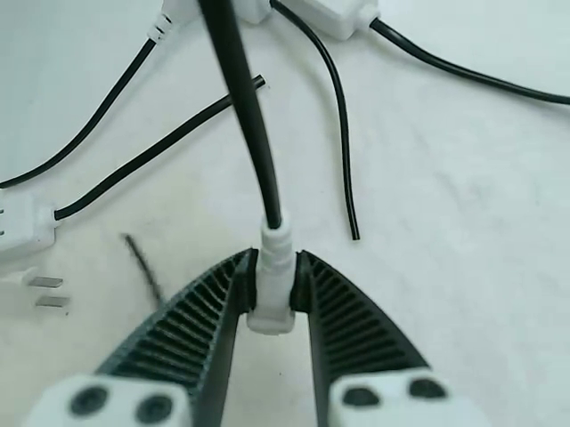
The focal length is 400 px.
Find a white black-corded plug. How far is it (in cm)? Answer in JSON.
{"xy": [271, 312], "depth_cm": 13.2}
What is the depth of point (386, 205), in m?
0.18
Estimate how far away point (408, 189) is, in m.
0.18
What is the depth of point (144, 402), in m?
0.07
